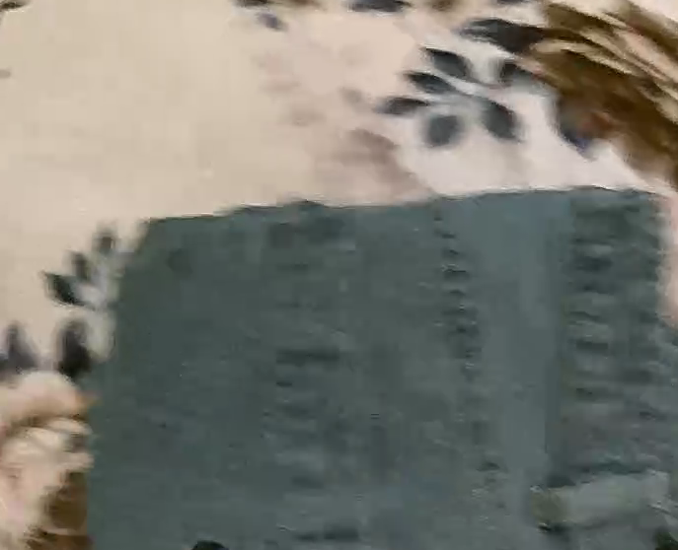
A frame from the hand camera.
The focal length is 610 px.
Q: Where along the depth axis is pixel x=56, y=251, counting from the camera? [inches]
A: It's roughly 8.6 inches from the lens.
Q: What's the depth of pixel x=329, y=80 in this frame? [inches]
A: Maybe 9.8 inches.
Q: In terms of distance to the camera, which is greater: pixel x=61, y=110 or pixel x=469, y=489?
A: Probably pixel x=61, y=110.
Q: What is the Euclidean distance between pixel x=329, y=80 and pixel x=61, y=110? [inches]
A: About 4.8 inches apart.
